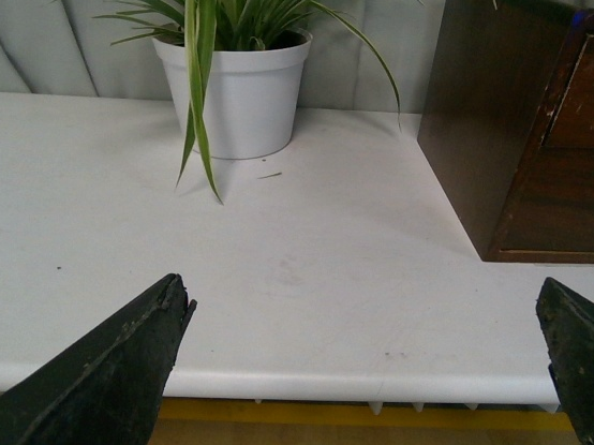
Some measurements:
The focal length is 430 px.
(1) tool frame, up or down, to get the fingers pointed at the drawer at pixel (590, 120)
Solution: down
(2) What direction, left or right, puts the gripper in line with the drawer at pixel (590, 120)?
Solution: right
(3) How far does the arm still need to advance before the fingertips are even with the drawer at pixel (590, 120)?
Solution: 0.217 m
